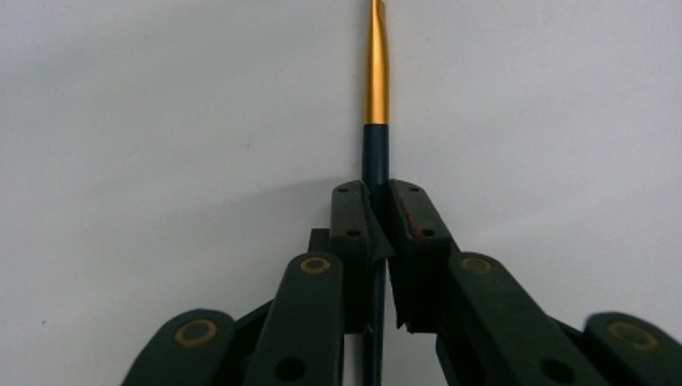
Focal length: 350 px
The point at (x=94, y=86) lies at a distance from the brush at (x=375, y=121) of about 3.3 inches.
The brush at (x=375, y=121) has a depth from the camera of 4.1 inches.
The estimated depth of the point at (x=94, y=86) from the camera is 4.0 inches.
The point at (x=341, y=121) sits 4.2 inches from the camera.
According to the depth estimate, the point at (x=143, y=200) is 4.1 inches from the camera.
